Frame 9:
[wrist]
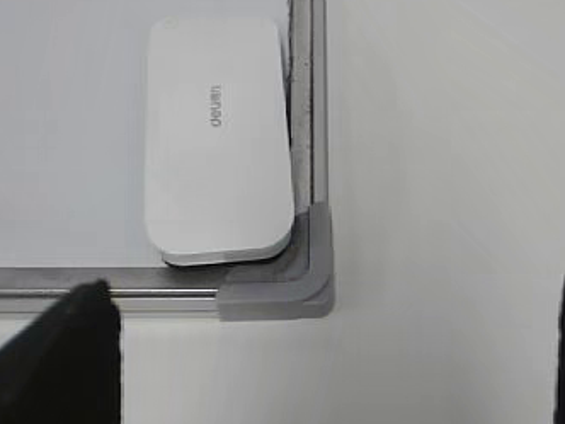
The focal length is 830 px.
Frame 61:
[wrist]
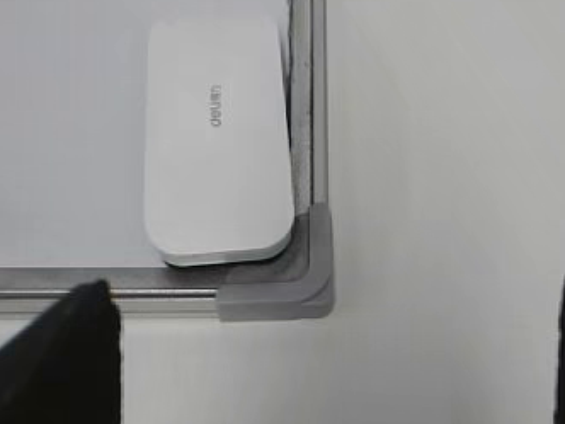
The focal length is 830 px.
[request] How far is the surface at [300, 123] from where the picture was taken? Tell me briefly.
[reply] Approximately 0.389 meters.
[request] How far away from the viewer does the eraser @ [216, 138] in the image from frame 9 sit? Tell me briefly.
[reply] The depth is 0.379 meters.
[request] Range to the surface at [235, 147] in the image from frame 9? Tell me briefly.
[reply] The surface at [235, 147] in the image from frame 9 sits about 0.377 meters away.
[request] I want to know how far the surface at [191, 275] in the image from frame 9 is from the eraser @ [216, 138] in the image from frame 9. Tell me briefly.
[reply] Straight line: 0.066 meters.
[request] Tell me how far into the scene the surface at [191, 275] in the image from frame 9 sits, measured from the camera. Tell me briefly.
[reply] Roughly 0.349 meters.
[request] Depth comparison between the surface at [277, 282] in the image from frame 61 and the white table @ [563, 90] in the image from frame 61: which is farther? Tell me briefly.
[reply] The white table @ [563, 90] in the image from frame 61 is the farther one.
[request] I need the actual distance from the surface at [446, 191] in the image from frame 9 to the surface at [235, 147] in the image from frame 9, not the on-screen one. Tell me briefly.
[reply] Straight line: 0.098 meters.
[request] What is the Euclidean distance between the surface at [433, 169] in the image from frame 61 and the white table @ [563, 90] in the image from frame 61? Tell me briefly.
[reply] approx 0.084 meters
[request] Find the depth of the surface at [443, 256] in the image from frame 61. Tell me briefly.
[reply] 0.360 meters or so.
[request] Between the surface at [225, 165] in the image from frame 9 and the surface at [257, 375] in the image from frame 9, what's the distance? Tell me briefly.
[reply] Roughly 0.093 meters in a straight line.
